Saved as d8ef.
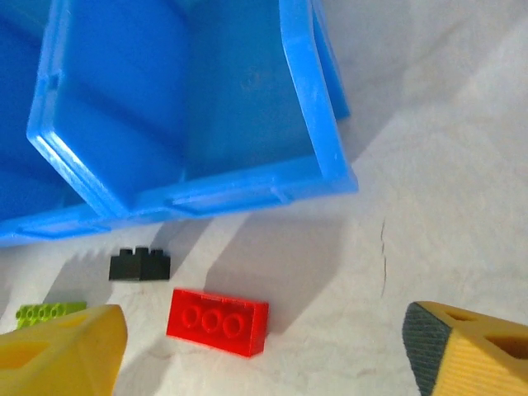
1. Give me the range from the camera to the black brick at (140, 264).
about 22.9 centimeters
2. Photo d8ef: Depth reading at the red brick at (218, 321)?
about 20.2 centimeters
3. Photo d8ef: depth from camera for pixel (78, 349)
about 7.1 centimeters
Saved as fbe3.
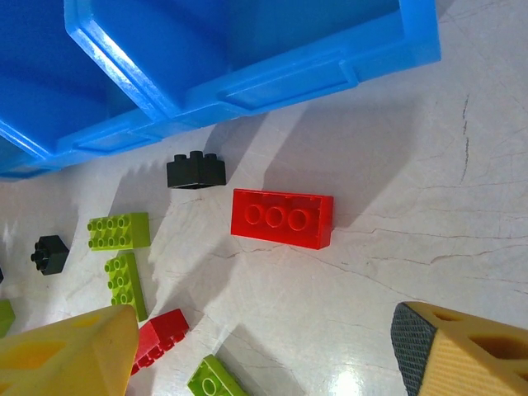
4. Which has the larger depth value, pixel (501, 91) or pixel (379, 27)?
pixel (501, 91)
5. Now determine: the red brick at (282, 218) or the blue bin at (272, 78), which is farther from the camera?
the red brick
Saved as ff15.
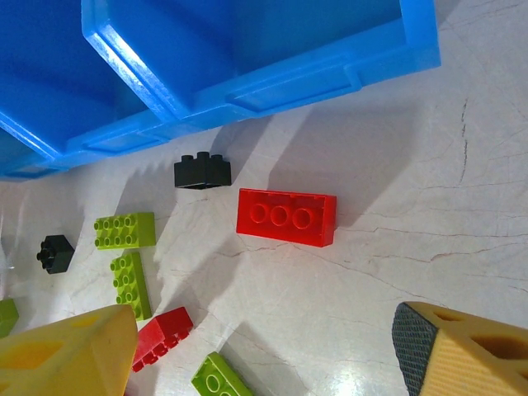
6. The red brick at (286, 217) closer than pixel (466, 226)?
no
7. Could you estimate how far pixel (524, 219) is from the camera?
about 16.2 centimeters
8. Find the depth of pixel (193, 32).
about 21.7 centimeters
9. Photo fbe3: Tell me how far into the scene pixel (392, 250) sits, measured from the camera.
about 18.8 centimeters
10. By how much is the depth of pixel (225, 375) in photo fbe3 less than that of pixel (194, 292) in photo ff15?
3.7 centimeters
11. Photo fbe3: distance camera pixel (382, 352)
about 19.0 centimeters
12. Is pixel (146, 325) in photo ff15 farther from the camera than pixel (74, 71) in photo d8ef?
yes
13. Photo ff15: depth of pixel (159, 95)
about 19.8 centimeters
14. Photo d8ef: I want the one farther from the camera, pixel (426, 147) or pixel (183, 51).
pixel (183, 51)
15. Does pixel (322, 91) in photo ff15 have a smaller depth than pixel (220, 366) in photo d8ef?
yes
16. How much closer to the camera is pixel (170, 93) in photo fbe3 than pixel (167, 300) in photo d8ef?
5.5 centimeters
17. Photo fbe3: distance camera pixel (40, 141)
about 27.3 centimeters
